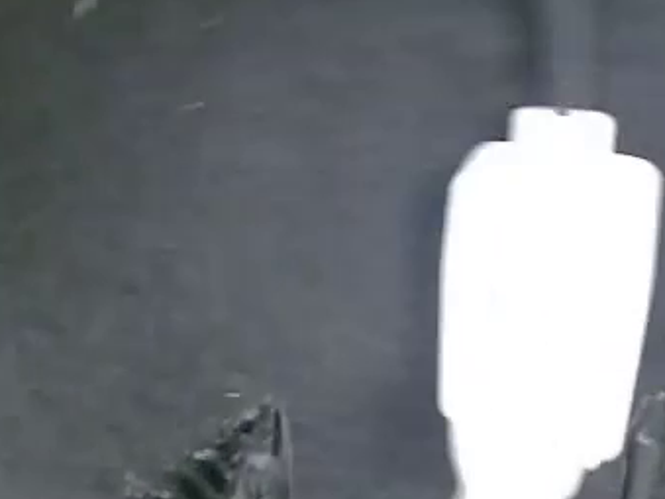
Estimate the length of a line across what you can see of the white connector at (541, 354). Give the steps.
Real size: about 3.4 cm
Endpoints: (437, 344), (638, 364)
Apparent size = sqrt((638 - 437)^2 + (364 - 344)^2) = 202 px
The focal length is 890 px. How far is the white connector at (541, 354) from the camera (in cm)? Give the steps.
Depth = focal length * real size / apparent size = 890 * 3.4 / 202 = 15.0 cm
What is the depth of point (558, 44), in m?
0.143
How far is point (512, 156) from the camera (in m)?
0.145
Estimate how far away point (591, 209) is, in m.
0.139
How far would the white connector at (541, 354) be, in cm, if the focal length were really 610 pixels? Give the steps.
Depth = focal length * real size / apparent size = 610 * 3.4 / 202 = 10.3 cm
